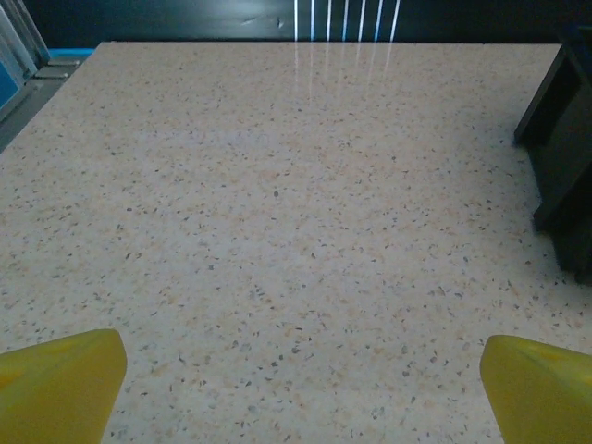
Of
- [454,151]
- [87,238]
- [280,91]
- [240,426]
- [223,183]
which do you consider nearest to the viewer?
[240,426]

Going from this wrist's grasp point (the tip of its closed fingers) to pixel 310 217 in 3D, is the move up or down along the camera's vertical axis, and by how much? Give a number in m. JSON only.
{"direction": "up", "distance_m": 0.037}

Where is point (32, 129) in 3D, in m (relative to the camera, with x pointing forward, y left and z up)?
(0.304, 0.225, 0.078)

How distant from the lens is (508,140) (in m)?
0.286

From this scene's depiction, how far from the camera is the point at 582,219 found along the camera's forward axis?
0.620ft

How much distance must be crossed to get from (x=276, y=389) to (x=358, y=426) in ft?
0.129

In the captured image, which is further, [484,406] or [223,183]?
[223,183]

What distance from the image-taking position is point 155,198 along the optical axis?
0.813 feet

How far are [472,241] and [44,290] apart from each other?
25.2cm

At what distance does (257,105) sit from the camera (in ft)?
1.059

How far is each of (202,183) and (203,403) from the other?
0.483 ft

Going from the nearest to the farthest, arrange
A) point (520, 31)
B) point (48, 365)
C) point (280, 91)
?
point (48, 365), point (280, 91), point (520, 31)

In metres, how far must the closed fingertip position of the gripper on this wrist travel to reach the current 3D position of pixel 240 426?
0.087

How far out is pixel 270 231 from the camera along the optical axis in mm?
227

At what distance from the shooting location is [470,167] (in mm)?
265

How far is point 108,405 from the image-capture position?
3.46 inches

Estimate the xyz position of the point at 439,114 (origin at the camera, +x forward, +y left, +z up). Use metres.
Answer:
(0.310, -0.125, 0.093)

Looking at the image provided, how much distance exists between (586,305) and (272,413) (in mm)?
174

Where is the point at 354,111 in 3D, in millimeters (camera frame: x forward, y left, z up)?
(315, -52, 96)

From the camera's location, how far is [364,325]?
0.185 meters

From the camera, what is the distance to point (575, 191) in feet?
0.619

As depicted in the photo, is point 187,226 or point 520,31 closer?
point 187,226

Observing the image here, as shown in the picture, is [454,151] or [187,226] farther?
[454,151]

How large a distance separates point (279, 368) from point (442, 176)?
0.176m

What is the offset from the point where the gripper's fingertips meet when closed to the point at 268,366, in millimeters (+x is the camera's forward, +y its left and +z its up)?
(79, 14, -35)

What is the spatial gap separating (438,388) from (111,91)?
364 mm

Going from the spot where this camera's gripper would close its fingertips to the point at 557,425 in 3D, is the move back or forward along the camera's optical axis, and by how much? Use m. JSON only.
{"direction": "back", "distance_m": 0.026}
